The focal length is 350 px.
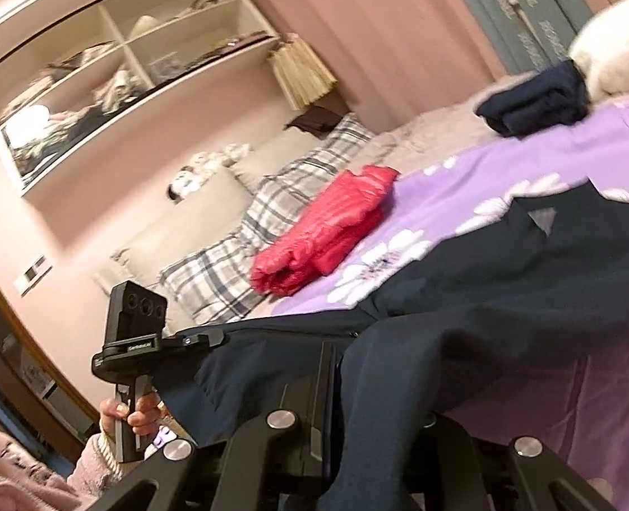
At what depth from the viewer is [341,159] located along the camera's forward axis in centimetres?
148.5

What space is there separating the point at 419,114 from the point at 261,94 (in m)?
0.94

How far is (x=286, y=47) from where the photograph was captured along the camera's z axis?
5.592 ft

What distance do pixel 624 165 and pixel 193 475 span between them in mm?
713

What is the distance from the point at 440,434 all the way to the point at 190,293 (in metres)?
1.22

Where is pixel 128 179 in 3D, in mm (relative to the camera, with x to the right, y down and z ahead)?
(-993, -402, 1594)

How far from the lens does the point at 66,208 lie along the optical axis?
1.43 meters

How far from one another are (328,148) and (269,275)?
2.536ft

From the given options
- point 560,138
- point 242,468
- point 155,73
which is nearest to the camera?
point 242,468

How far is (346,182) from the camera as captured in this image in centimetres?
109.8

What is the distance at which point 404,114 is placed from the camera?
169.3 centimetres

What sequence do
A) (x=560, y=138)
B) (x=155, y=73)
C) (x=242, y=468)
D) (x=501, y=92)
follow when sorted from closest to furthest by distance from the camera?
(x=242, y=468) < (x=560, y=138) < (x=501, y=92) < (x=155, y=73)

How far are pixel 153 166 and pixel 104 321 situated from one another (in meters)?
0.85

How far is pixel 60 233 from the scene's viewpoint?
142.3 cm

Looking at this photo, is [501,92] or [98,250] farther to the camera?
[98,250]

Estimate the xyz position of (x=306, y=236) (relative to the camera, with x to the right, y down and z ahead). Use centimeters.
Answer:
(-2.2, -5.7, 100.4)

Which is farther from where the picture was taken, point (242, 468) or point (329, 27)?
point (329, 27)

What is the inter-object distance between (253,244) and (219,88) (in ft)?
3.68

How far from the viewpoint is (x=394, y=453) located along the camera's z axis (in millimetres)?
70

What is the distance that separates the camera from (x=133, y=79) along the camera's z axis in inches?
55.83

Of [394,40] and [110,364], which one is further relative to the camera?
[394,40]

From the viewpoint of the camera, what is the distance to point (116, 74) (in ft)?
4.60

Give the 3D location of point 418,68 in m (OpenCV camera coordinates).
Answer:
(0.481, -0.915, 1.437)
